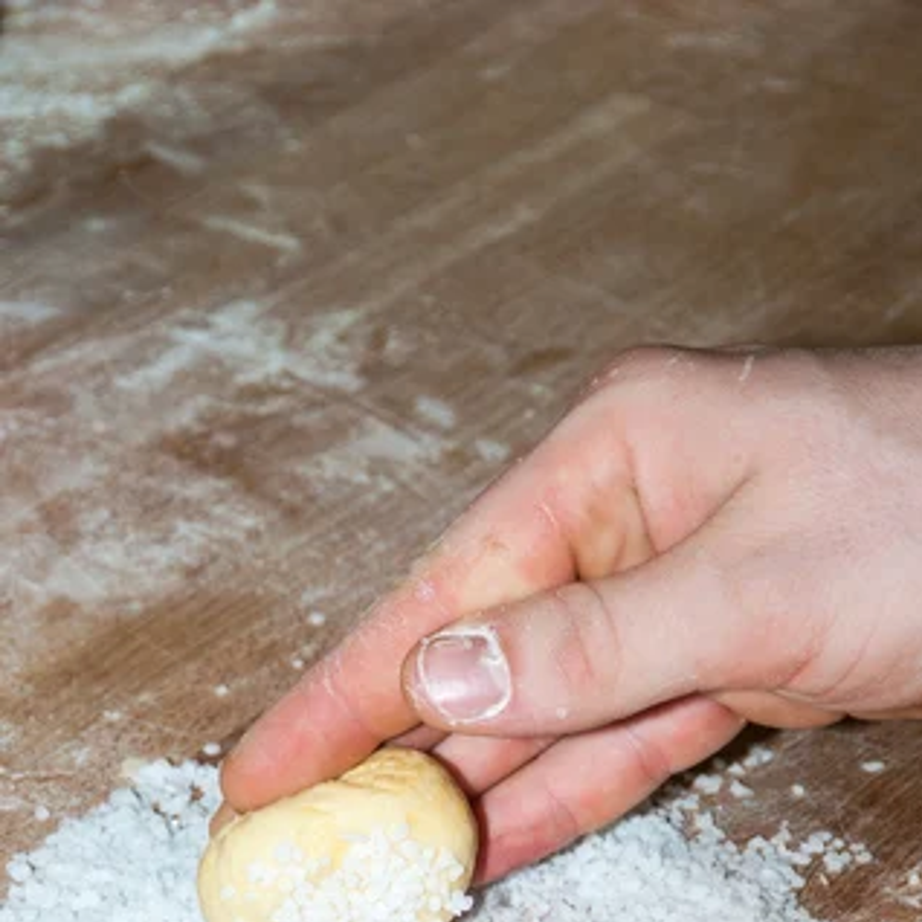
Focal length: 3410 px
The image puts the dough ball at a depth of 0.583 metres.
